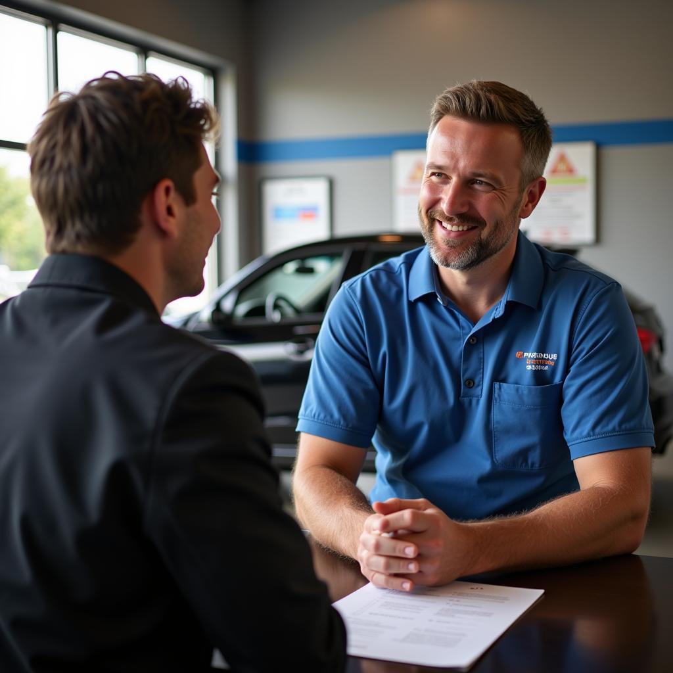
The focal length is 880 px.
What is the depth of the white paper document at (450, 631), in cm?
115.1
